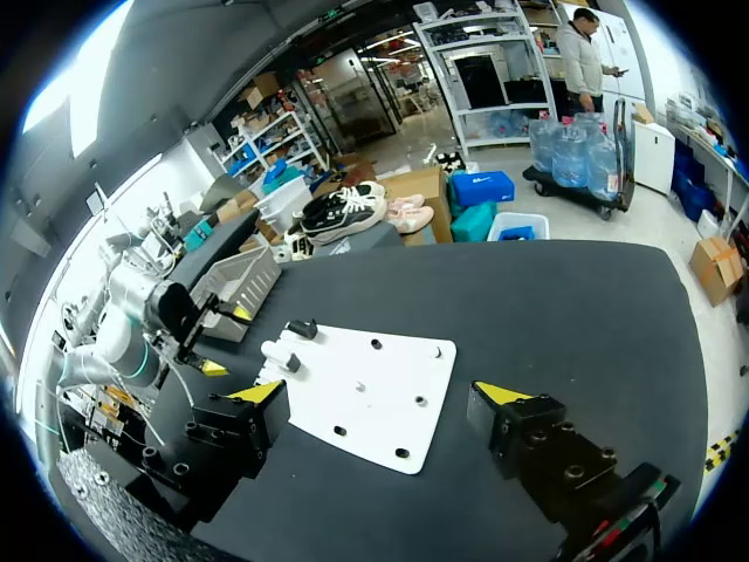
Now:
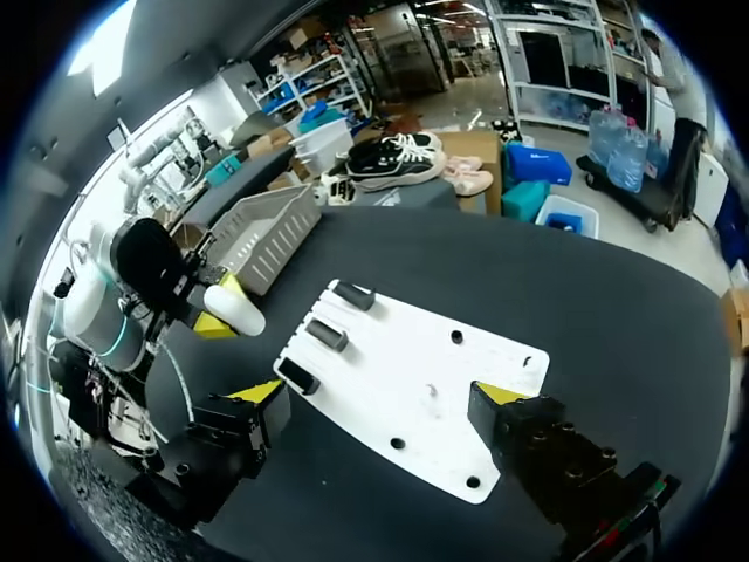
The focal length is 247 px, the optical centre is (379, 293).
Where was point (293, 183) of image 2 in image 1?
[260, 244]
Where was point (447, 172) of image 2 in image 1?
[391, 215]
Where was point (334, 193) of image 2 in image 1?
[295, 250]
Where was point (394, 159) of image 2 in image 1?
[340, 212]
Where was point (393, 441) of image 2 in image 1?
[336, 429]
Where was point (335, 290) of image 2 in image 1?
[289, 328]
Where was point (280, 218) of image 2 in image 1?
[245, 277]
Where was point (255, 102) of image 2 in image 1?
[220, 165]
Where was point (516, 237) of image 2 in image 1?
[429, 258]
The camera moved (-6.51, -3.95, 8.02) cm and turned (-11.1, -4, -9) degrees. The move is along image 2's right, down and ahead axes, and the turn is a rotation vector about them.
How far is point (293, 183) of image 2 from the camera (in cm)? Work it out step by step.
Match in image 1: (260, 244)
Lens distortion: too large to triangulate
Depth ≈ 138.0 cm
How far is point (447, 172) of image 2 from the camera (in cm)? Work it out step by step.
Match in image 1: (391, 215)
Lens distortion: too large to triangulate
Depth ≈ 73.6 cm
